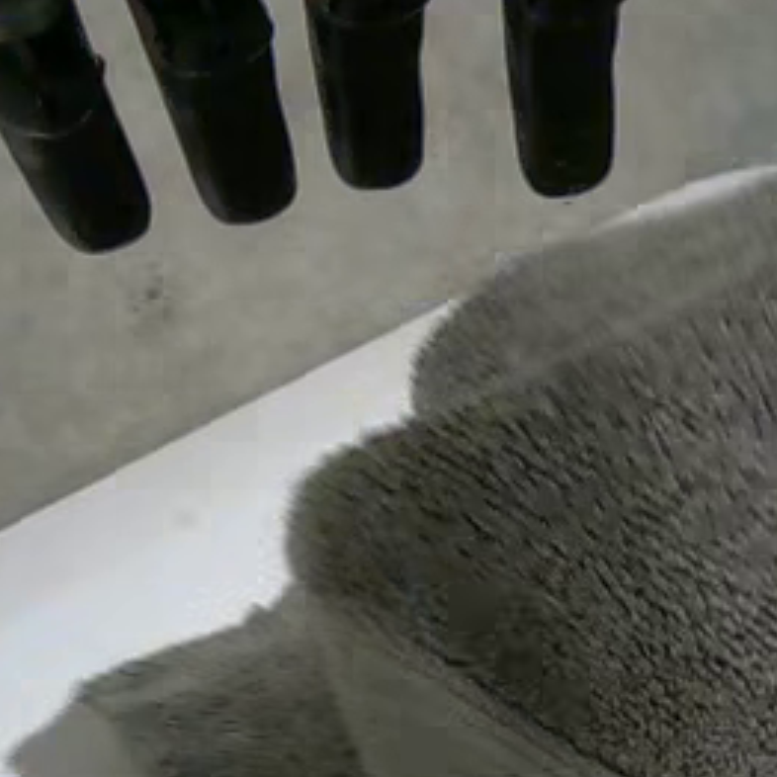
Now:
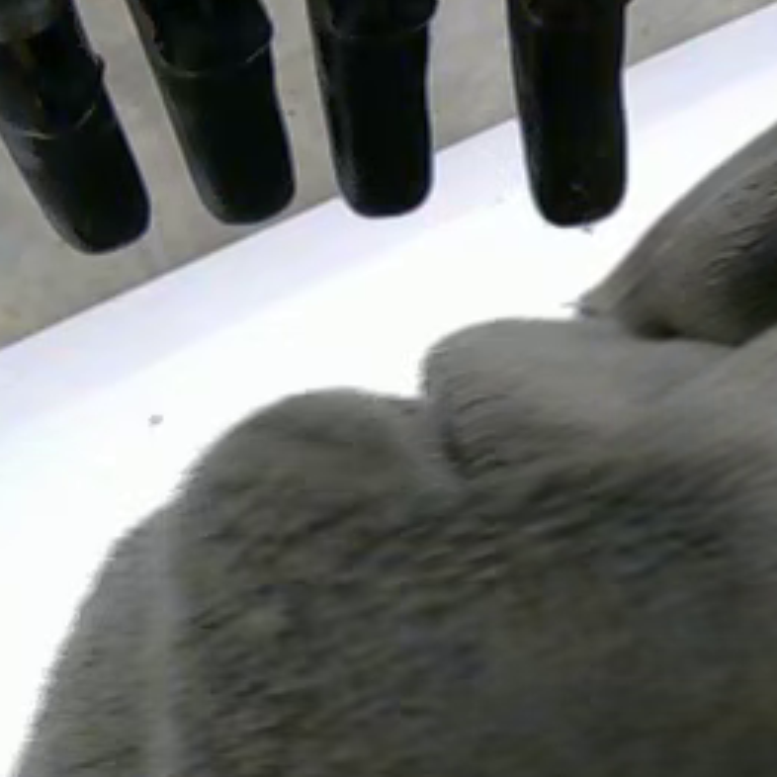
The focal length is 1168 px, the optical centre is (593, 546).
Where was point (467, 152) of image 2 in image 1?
[222, 432]
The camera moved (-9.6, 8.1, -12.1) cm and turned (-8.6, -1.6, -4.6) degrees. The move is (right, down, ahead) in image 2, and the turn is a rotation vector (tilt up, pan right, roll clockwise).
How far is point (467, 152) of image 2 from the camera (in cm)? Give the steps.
Same point in image 1: (222, 432)
Lens distortion: small
Without the rotation = (222, 432) rotated by (8.6, 1.6, 4.6) degrees = (265, 224)
Disparity in x = 265 − 467 = -202 px
Pixels from centre = 265 − 593 = -328 px
Depth = (focal length × move right − pixels from centre × move ahead) ÷ disparity = (1168 × (-9.6) − (-328) × (-12.1)) ÷ (-202) = (-11212.8 − 3968.8) ÷ (-202) = -15181.6 ÷ (-202) = 75.2 cm
